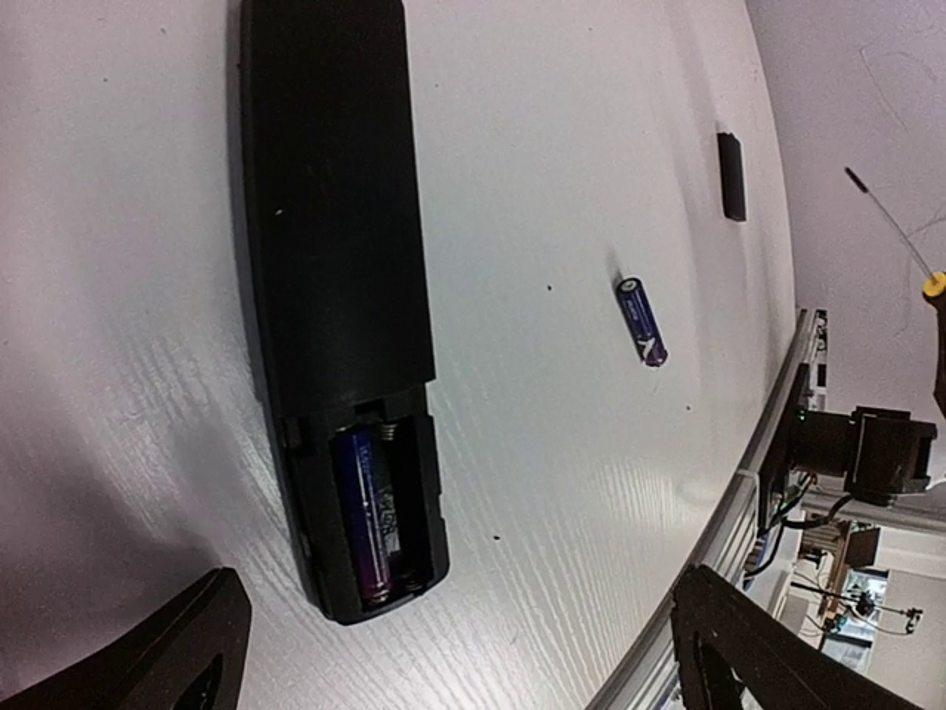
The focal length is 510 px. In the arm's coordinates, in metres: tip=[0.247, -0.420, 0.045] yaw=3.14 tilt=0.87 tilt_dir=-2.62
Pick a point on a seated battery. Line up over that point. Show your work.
Seated battery: at (367, 511)
Spot straight below the gripper: (382, 565)
Error right in the picture ≈ -0.003 m
Error up in the picture ≈ 0.016 m
Picture right, in the arm's axes = (cos(yaw), sin(yaw)) = (cos(3.14), sin(3.14)) = (-1.000, 0.002)
Picture up, in the arm's axes = (-sin(yaw), cos(yaw)) = (-0.002, -1.000)
Move = error right * picture right + error up * picture up = -0.003 * (-1.000, 0.002) + 0.016 * (-0.002, -1.000) = (0.003, -0.016) m
Goal = tip + move = (0.247, -0.420) + (0.003, -0.016) = (0.250, -0.436) m
Distance to move = sqrt(0.003^2 + (-0.016)^2) = 0.016 m
Lined up already (within 0.02 m)? 0.016 < 0.02, so yes
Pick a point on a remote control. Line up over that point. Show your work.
Remote control: at (333, 193)
Spot straight below the gripper: (382, 565)
Error right in the picture ≈ -0.012 m
Error up in the picture ≈ 0.083 m
Picture right, in the arm's axes = (cos(yaw), sin(yaw)) = (cos(3.14), sin(3.14)) = (-1.000, 0.002)
Picture up, in the arm's axes = (-sin(yaw), cos(yaw)) = (-0.002, -1.000)
Move = error right * picture right + error up * picture up = -0.012 * (-1.000, 0.002) + 0.083 * (-0.002, -1.000) = (0.012, -0.083) m
Goal = tip + move = (0.247, -0.420) + (0.012, -0.083) = (0.259, -0.503) m
Distance to move = sqrt(0.012^2 + (-0.083)^2) = 0.084 m
Lined up already (within 0.02 m)? 0.084 >= 0.02, so no
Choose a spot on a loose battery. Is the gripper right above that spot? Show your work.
Loose battery: at (642, 320)
Spot straight below the gripper: (382, 565)
Error right in the picture ≈ 0.129 m
Error up in the picture ≈ 0.058 m
Picture right, in the arm's axes = (cos(yaw), sin(yaw)) = (cos(3.14), sin(3.14)) = (-1.000, 0.002)
Picture up, in the arm's axes = (-sin(yaw), cos(yaw)) = (-0.002, -1.000)
Move = error right * picture right + error up * picture up = 0.129 * (-1.000, 0.002) + 0.058 * (-0.002, -1.000) = (-0.129, -0.058) m
Goal = tip + move = (0.247, -0.420) + (-0.129, -0.058) = (0.118, -0.478) m
Distance to move = sqrt((-0.129)^2 + (-0.058)^2) = 0.141 m
Lined up (within 0.02 m)? 0.141 >= 0.02, so no
